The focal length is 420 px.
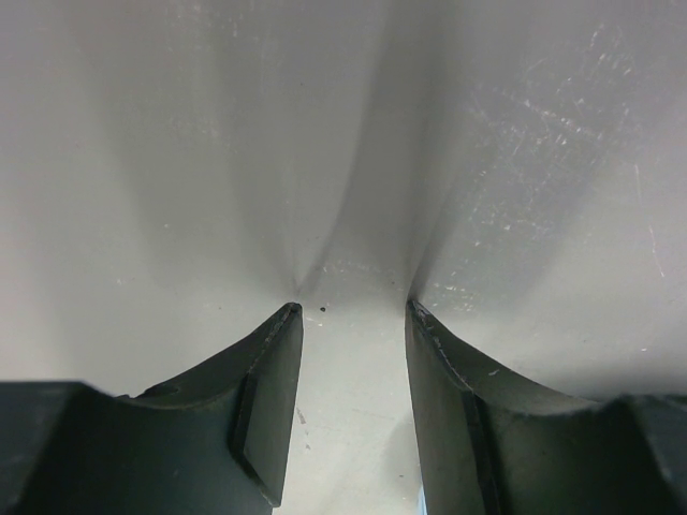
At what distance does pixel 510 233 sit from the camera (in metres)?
0.124

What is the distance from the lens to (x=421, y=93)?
0.100 metres

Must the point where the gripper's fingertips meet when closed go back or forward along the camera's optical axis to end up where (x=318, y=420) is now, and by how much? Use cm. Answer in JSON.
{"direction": "forward", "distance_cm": 6.3}

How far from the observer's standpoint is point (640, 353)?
151 millimetres

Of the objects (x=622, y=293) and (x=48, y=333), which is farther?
(x=48, y=333)

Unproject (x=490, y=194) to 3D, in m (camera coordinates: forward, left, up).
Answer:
(0.116, -0.039, 0.018)

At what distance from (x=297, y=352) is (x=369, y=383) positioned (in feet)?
0.191

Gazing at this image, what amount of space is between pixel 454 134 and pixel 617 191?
0.154 feet

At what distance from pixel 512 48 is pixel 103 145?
11.1cm

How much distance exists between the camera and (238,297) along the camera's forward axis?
0.158 meters

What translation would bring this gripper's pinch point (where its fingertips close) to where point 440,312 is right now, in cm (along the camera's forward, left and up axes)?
(0.1, -3.2, 0.0)

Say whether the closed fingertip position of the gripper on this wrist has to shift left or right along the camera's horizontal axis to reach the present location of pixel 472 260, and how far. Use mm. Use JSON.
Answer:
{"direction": "right", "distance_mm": 38}

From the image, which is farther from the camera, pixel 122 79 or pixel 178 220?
pixel 178 220

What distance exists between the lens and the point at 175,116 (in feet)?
0.366

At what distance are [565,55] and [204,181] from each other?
99 millimetres

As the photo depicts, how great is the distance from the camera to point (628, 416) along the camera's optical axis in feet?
0.108

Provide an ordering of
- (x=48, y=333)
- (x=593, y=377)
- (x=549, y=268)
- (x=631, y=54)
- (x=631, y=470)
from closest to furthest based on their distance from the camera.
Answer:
(x=631, y=470), (x=631, y=54), (x=549, y=268), (x=593, y=377), (x=48, y=333)

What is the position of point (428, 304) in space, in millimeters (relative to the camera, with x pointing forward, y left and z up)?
(148, -28, -16)

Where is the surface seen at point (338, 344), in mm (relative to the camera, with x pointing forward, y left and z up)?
(170, 4, -35)

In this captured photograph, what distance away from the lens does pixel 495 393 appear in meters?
0.071

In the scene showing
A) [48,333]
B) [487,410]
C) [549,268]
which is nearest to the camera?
[487,410]

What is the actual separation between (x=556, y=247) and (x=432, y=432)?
0.067 m

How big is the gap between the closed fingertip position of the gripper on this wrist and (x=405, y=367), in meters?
0.043

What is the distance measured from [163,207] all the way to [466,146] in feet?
0.307

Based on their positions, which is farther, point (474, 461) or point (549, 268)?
point (549, 268)

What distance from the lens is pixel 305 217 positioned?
0.129 metres

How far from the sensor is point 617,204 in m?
0.113
